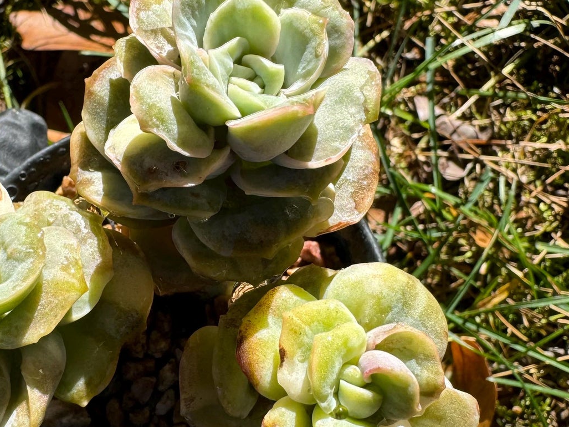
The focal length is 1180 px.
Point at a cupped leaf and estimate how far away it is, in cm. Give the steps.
Pixel: (106, 325)
Opposite edges: (72, 401), (138, 249)
Apparent span = sqrt((138 - 72)**2 + (401 - 249)**2) = 166 px
True span ~ 3.1 cm
Depth = focal length * true span / apparent span = 1180 * 3.1 / 166 = 22.0 cm
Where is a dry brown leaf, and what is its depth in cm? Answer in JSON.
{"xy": [473, 385], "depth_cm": 32.6}
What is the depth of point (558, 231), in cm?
35.1
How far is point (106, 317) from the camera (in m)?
0.219
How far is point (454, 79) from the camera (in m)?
0.361
